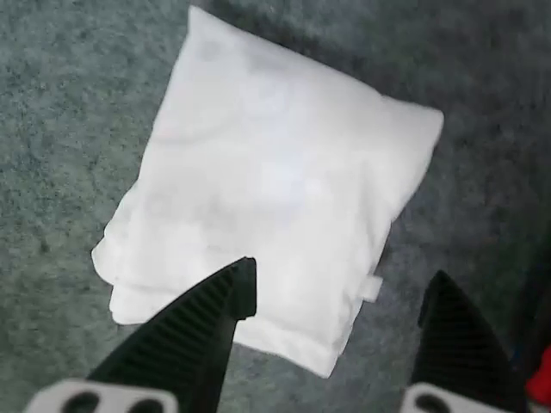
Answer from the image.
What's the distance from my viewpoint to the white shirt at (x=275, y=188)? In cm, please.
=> The white shirt at (x=275, y=188) sits about 23.2 cm away.
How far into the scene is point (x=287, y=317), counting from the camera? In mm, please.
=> Somewhere near 252 mm.
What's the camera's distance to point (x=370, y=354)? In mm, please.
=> That's 255 mm.
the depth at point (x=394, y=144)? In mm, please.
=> I'd say 222 mm.
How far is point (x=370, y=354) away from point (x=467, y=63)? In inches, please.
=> approx 7.3 in
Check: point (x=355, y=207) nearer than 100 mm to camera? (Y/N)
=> N
